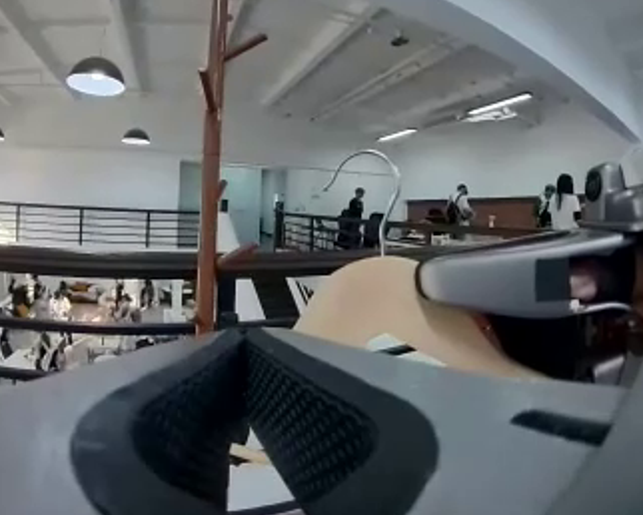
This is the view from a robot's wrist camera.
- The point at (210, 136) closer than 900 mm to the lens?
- yes
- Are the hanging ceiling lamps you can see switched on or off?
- The large dome lamp at the upper left is switched on.
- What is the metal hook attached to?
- The metal hook is attached to the top of a light-coloured wooden hanger.
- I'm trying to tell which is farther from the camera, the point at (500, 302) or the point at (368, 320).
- the point at (368, 320)
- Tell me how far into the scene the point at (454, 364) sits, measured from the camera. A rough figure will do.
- approximately 181 mm
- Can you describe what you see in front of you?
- I see a wooden hanger with a metal hook near my grey and black gripper, beside a brown wooden post with pegs, with railings, people and hanging lamps in a large white hall behind.
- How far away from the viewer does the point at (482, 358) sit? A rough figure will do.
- approximately 177 mm
